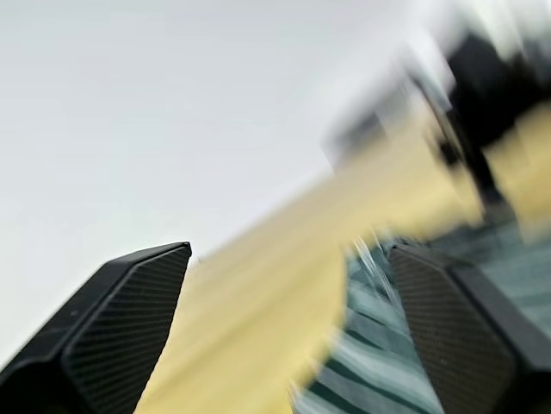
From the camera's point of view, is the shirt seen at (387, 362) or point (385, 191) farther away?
point (385, 191)
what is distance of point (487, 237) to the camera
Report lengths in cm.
26.1
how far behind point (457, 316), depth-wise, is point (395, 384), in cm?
11.9
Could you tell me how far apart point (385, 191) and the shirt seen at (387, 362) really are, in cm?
38.1
